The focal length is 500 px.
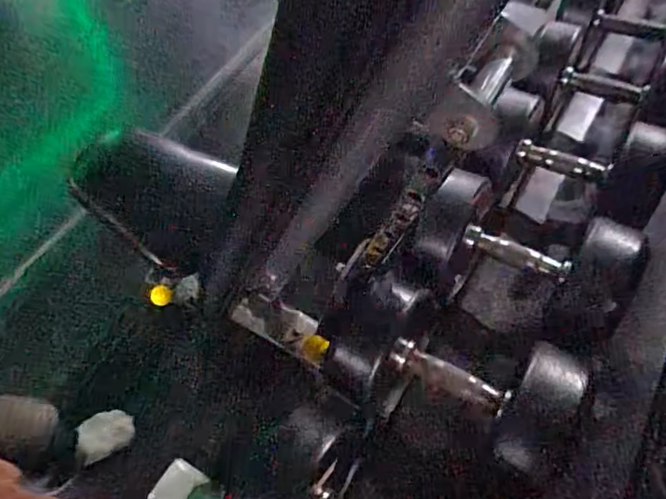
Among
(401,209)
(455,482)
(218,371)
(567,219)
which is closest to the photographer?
(455,482)

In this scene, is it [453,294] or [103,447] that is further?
[103,447]

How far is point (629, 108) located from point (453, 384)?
69.4cm

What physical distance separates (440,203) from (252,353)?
727mm

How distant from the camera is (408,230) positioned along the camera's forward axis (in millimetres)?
722

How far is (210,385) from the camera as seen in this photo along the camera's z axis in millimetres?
1245

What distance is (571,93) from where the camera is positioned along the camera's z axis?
1.015 meters

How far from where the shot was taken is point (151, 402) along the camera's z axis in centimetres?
121.9

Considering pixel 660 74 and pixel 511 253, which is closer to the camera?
pixel 511 253

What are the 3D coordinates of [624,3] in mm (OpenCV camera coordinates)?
(742, -625, 1269)

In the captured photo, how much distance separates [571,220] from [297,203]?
484 millimetres

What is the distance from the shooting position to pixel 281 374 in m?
1.231

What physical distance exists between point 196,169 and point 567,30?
2.422 ft

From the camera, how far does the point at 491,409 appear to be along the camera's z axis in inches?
24.48

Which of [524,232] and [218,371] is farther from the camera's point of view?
[218,371]

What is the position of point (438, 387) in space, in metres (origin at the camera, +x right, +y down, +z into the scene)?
(0.138, 0.181, 0.651)

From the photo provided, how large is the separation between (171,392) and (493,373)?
0.834 metres

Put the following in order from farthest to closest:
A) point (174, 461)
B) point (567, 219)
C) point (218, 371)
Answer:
point (218, 371)
point (174, 461)
point (567, 219)

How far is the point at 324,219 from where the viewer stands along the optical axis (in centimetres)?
76.7

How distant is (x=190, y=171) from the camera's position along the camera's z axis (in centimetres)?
78.0

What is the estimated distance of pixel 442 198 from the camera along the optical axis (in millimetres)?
700

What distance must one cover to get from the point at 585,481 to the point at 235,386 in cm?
90.4

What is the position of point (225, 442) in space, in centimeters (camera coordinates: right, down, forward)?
(-25.8, 46.5, 120.2)
